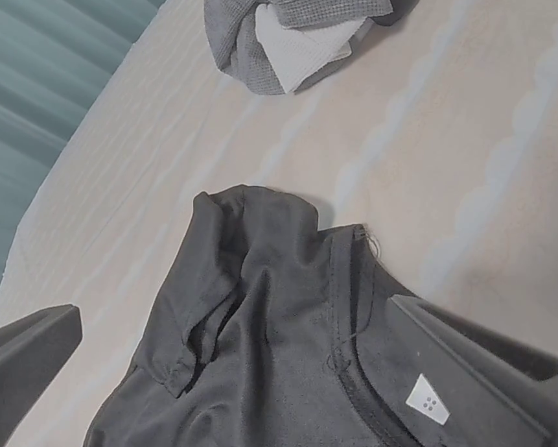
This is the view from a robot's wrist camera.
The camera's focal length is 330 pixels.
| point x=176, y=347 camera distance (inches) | 9.9 |
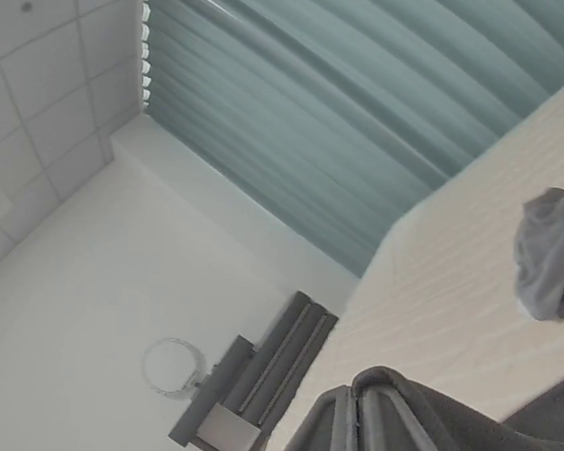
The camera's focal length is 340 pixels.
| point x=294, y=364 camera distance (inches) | 113.3 |
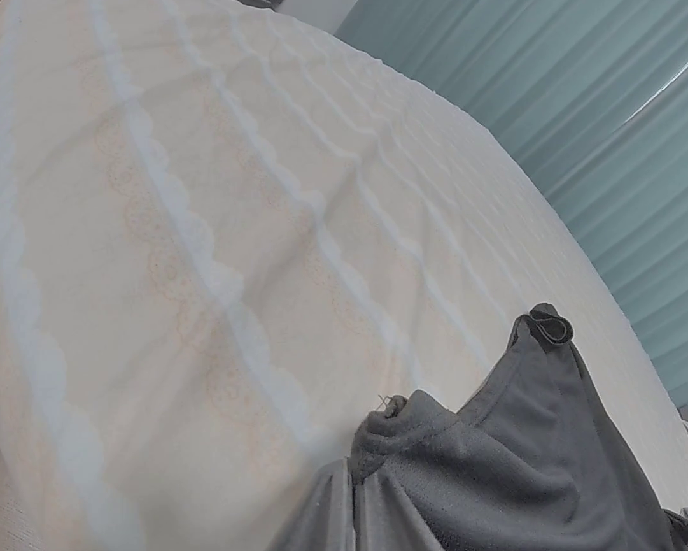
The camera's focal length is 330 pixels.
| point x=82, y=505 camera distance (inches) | 2.8 |
